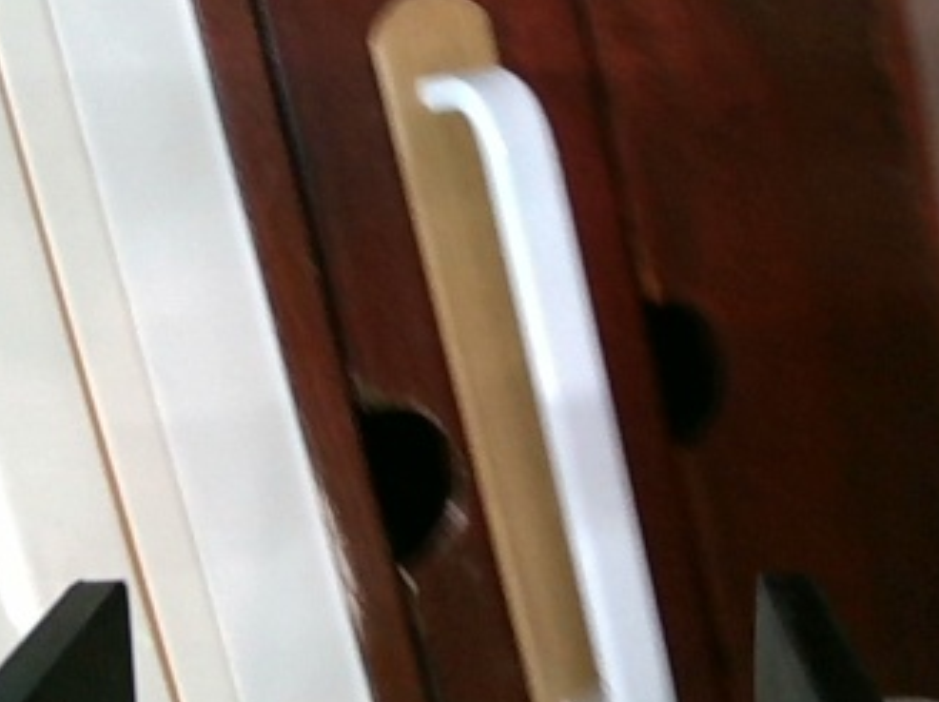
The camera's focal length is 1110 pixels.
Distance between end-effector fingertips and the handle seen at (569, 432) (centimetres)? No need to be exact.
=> 8
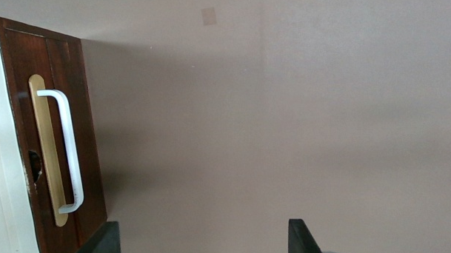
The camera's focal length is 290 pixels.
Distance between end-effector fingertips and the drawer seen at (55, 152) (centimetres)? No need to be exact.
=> 31
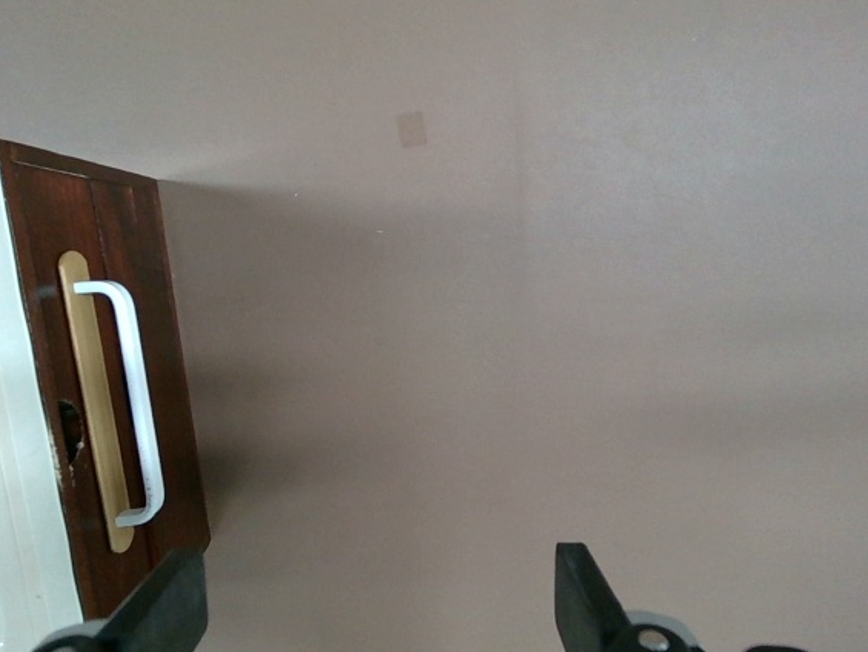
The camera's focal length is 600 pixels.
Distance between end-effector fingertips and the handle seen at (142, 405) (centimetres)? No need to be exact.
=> 30
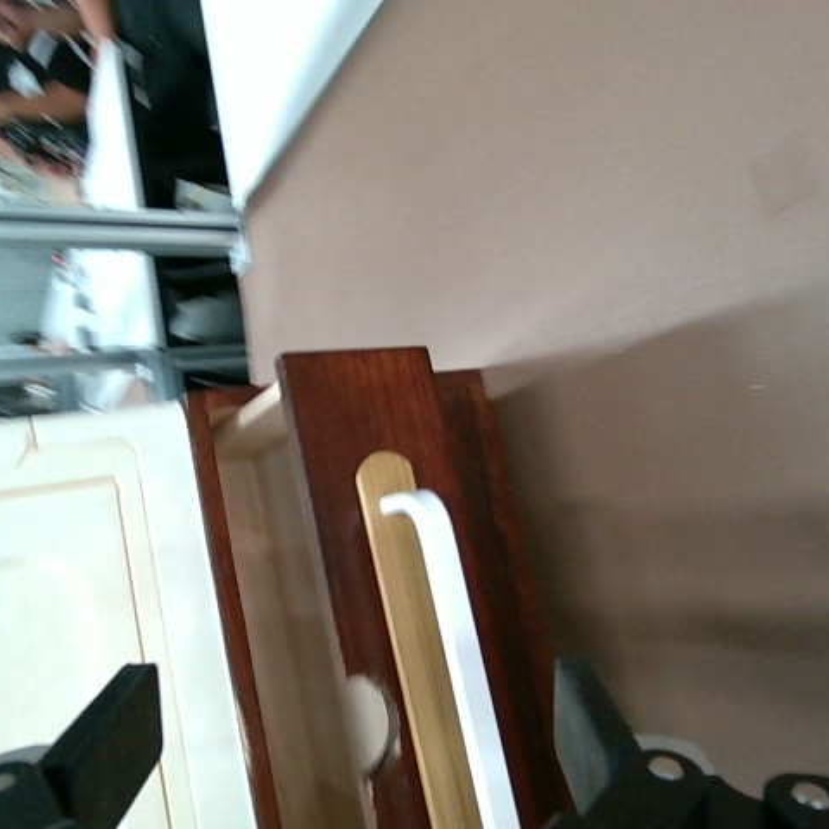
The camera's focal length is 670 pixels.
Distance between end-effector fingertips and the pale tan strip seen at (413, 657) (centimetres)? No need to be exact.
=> 12
